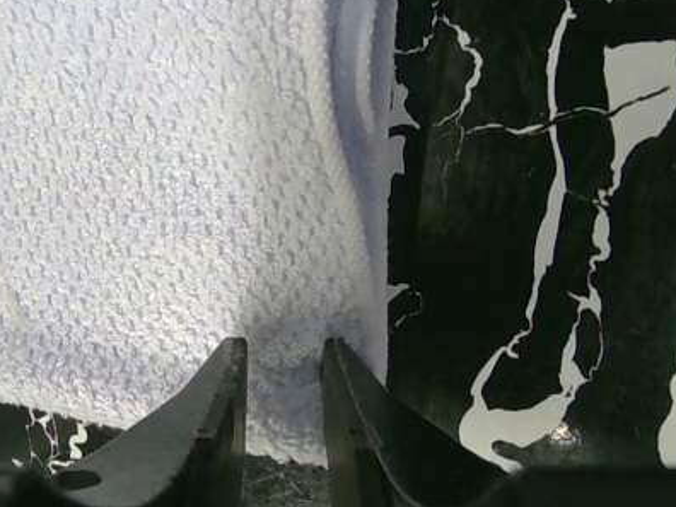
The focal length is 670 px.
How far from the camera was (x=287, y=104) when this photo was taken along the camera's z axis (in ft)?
0.418

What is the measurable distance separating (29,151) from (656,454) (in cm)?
15.4

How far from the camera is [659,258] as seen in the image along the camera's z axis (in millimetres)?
130

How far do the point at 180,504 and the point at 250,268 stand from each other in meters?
0.077

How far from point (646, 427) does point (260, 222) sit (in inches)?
3.52

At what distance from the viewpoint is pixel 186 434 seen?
91mm

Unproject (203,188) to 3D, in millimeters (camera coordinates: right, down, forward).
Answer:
(-29, -14, 142)

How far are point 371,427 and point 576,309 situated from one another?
62mm

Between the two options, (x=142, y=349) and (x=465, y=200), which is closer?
(x=465, y=200)

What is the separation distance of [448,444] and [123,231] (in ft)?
0.314

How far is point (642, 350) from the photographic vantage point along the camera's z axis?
0.444 ft

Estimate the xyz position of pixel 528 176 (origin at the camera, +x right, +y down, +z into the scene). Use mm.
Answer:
(37, -15, 134)

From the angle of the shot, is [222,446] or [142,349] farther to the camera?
[142,349]

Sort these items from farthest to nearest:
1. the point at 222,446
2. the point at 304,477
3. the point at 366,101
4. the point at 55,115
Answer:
the point at 304,477
the point at 55,115
the point at 366,101
the point at 222,446

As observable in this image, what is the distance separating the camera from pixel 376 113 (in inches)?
5.14

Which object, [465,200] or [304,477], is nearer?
[465,200]

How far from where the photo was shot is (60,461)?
0.654 ft

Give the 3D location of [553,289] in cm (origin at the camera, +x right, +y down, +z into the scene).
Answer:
(4.3, 0.7, 13.8)

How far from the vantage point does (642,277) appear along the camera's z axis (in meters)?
0.132

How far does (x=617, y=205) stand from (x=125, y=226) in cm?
10.4

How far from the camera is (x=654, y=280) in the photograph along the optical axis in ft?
0.431

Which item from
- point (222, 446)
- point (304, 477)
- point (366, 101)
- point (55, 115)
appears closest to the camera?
point (222, 446)

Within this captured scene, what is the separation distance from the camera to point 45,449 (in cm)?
20.0
